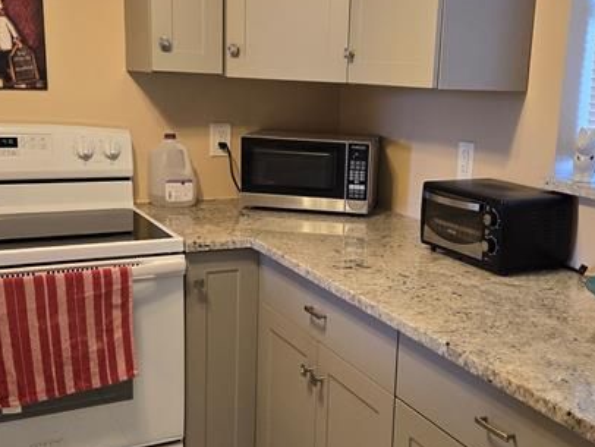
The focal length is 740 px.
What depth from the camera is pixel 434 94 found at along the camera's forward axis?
8.30 ft

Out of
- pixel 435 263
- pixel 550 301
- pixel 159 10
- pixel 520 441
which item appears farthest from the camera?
pixel 159 10

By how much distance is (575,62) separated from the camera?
2.00 metres

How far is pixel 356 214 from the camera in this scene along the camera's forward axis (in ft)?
8.52

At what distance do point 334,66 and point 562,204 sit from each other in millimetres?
902

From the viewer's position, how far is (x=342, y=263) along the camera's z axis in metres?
2.00

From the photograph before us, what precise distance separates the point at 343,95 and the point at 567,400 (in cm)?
213

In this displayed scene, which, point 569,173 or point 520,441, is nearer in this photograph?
point 520,441

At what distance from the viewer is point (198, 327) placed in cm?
226

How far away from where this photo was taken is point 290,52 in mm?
2511

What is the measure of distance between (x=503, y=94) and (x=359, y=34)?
497 millimetres

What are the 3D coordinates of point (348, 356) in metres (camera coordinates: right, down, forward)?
(0.13, 0.34, 1.84)

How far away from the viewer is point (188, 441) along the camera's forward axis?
7.62ft

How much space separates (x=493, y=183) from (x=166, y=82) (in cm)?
128

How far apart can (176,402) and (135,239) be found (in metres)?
0.51

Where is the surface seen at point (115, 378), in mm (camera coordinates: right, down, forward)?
(-499, 430, 2081)

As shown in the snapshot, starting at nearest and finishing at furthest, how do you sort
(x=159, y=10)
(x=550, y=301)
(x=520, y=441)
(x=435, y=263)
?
(x=520, y=441) < (x=550, y=301) < (x=435, y=263) < (x=159, y=10)

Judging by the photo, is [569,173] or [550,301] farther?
[569,173]

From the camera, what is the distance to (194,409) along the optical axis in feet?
7.59

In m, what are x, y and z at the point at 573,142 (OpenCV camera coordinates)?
(0.79, -0.23, 2.04)

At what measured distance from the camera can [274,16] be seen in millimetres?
2513

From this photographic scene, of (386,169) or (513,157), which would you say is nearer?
(513,157)

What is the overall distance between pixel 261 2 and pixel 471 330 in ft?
4.92
